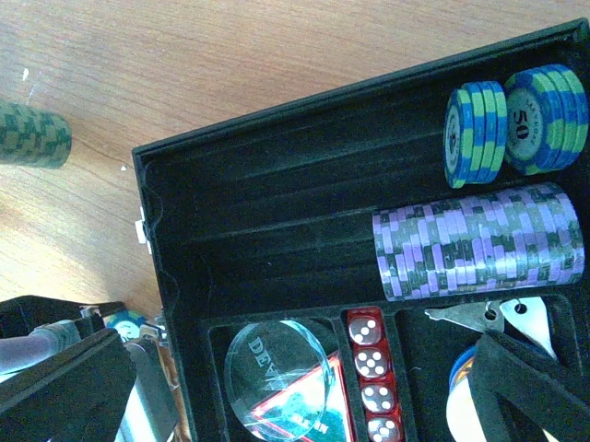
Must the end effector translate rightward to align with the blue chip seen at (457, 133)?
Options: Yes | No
Yes
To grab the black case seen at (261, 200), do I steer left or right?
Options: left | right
left
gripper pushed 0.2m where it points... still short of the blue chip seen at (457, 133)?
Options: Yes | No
No
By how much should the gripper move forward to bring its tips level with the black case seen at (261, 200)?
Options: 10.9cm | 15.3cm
10.9cm
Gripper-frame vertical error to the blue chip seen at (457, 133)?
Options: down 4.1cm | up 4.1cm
up 4.1cm
